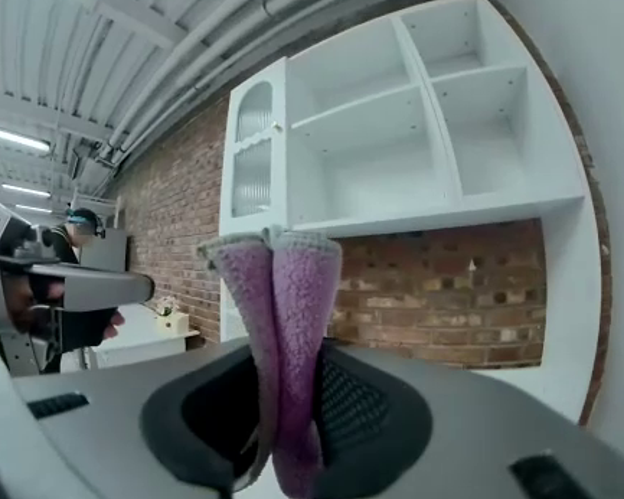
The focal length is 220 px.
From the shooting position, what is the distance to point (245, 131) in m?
0.711

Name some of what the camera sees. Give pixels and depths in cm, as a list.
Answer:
- folded purple terry cloth (283, 326): 8.6 cm

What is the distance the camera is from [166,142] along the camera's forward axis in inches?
69.66

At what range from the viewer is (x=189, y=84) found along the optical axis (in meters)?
1.305

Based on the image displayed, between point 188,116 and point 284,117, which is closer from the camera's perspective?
point 284,117

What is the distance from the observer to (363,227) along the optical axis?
1.885 feet

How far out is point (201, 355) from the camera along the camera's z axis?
0.074m

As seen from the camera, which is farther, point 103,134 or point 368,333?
point 103,134

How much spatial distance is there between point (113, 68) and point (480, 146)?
112.61 inches

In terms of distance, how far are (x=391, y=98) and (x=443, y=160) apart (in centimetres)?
22.3

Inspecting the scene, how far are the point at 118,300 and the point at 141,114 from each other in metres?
2.672

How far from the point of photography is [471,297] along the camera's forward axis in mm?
638

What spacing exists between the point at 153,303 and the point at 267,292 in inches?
85.62

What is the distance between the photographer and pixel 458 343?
647mm

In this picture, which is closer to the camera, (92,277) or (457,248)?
(92,277)

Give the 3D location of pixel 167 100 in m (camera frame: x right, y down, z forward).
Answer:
(-1.226, -1.282, 1.377)

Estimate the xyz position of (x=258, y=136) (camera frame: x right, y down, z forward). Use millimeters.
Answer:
(-176, -384, 662)

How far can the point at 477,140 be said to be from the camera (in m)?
0.572
